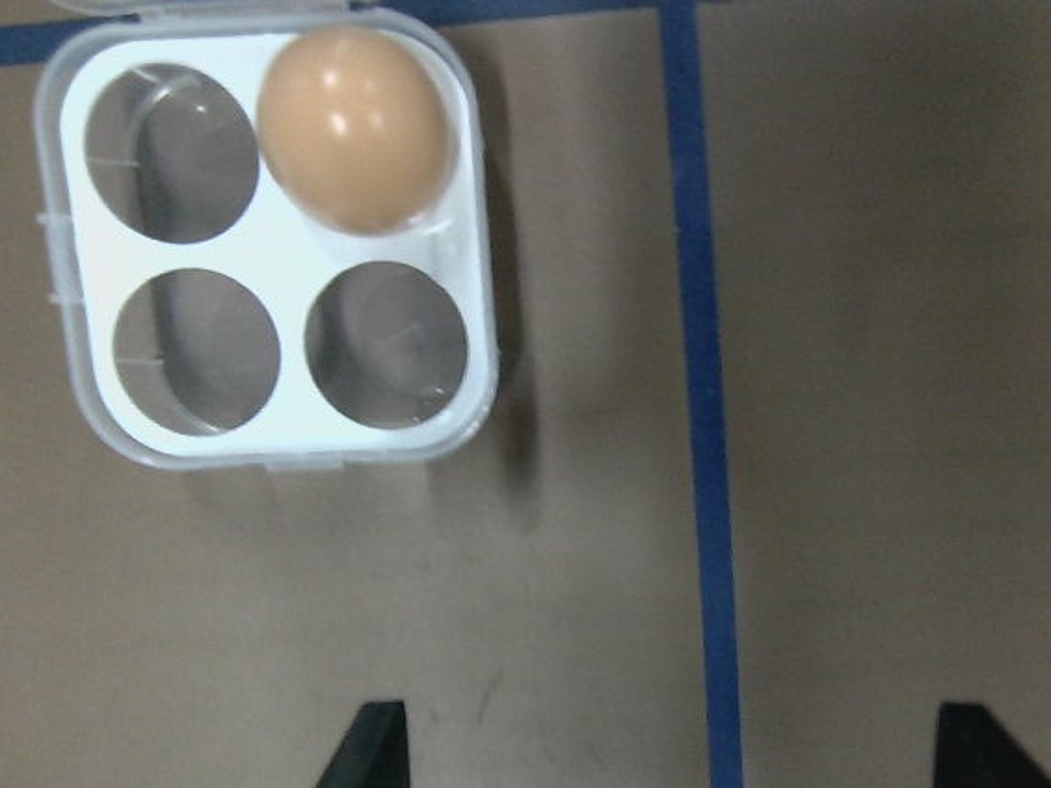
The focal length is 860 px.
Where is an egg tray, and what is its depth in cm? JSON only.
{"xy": [261, 335], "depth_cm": 23.7}
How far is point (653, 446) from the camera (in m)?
0.248
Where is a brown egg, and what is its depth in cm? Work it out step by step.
Position in the image: (356, 138)
Edge pixels: (276, 175), (432, 81)
Size in the image = √((432 − 276)² + (175 − 81)²) = 182 px
Physical size ≈ 4.0 cm
Depth = focal length × physical size ÷ size in the image = 860 × 4.0 ÷ 182 = 18.9 cm
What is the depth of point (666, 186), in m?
0.237
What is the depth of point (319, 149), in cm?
18.3
